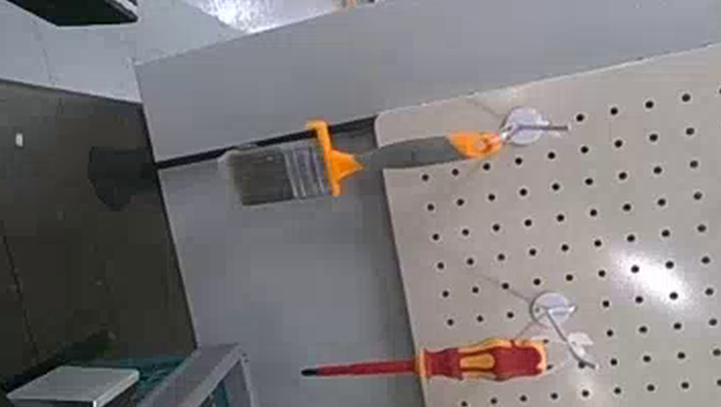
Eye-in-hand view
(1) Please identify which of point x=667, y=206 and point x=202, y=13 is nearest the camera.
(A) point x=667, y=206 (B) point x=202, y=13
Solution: (A)
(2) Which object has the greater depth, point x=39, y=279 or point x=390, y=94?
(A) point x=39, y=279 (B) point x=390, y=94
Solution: (B)
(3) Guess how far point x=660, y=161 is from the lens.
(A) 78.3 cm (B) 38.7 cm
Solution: (B)
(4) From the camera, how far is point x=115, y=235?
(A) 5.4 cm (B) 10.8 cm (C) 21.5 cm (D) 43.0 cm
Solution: (D)
